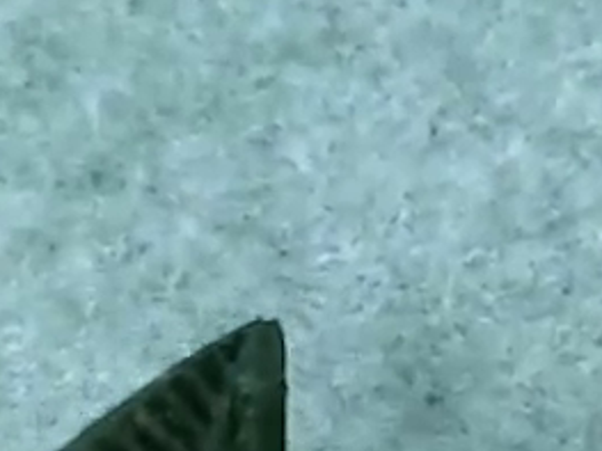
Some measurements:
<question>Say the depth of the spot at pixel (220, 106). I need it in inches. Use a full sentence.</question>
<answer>The estimated depth of the spot at pixel (220, 106) from the camera is 5.2 in.</answer>
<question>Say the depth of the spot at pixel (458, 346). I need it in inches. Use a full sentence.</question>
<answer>The estimated depth of the spot at pixel (458, 346) from the camera is 5.6 in.</answer>
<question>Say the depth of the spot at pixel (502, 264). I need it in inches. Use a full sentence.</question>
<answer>The estimated depth of the spot at pixel (502, 264) from the camera is 5.4 in.</answer>
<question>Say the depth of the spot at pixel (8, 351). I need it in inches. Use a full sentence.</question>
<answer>The estimated depth of the spot at pixel (8, 351) from the camera is 5.8 in.</answer>
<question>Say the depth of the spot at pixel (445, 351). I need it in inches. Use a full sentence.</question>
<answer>The estimated depth of the spot at pixel (445, 351) from the camera is 5.6 in.</answer>
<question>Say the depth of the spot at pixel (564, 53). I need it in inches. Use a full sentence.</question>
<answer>The estimated depth of the spot at pixel (564, 53) from the camera is 4.9 in.</answer>
